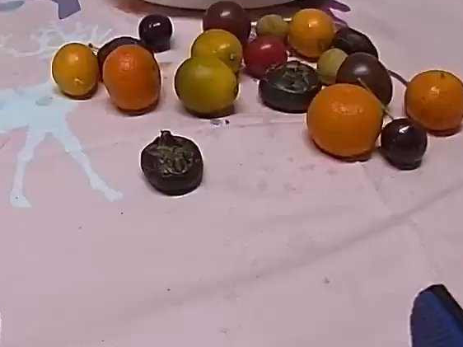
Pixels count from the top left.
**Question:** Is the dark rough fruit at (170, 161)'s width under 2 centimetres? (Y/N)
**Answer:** N.

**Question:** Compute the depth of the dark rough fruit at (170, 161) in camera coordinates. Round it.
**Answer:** 27 centimetres.

